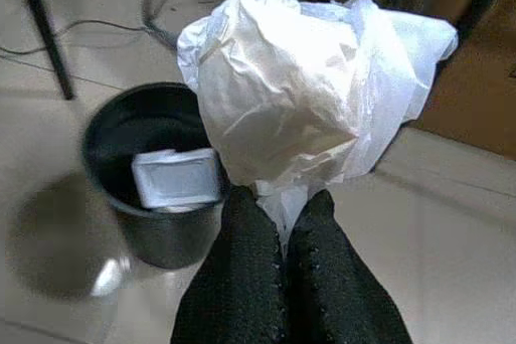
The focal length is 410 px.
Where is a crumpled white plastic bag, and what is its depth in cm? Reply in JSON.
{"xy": [297, 97], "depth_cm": 7.5}
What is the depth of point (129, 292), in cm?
69.8
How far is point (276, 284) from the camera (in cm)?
6.2
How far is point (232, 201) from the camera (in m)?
0.082
